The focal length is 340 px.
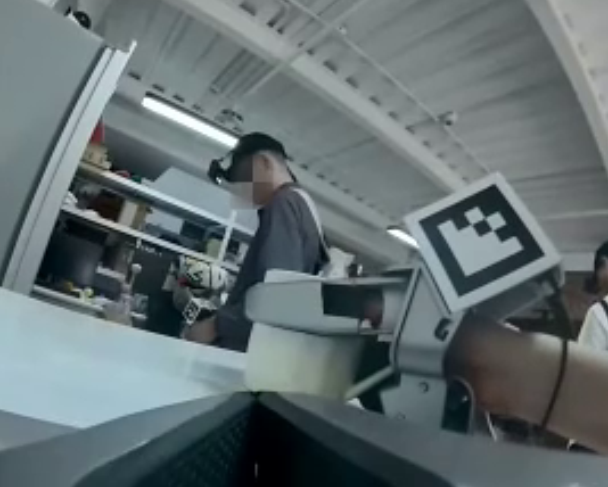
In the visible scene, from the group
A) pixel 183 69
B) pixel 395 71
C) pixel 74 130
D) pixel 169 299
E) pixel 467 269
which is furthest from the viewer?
pixel 183 69

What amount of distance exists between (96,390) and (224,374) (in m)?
0.126

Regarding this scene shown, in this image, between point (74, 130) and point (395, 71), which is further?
point (395, 71)

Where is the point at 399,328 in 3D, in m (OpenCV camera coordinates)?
(0.050, 0.044, 0.176)

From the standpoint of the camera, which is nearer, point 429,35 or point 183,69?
point 429,35

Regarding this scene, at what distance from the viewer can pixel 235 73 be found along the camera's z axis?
104.94 inches

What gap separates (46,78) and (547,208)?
436.4cm

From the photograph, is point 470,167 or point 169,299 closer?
point 169,299

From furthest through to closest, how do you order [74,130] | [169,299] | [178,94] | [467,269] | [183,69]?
[178,94], [183,69], [169,299], [74,130], [467,269]

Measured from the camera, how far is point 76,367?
0.503ft

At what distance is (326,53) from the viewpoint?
2270 mm

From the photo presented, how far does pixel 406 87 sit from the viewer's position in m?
2.417

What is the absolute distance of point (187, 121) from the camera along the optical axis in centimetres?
271.8

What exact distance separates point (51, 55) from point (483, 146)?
10.364 feet

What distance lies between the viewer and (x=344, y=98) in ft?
8.144

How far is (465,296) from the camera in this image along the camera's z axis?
167 millimetres

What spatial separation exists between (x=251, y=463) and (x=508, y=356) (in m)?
0.150

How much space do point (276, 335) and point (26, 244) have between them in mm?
497

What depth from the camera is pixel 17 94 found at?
17.10 inches

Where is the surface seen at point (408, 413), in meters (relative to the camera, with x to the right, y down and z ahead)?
(0.062, 0.098, 0.186)

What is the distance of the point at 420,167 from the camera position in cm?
307.2

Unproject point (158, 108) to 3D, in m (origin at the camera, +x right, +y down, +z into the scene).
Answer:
(-1.197, -1.133, 2.570)

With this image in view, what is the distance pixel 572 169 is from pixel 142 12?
12.591 ft
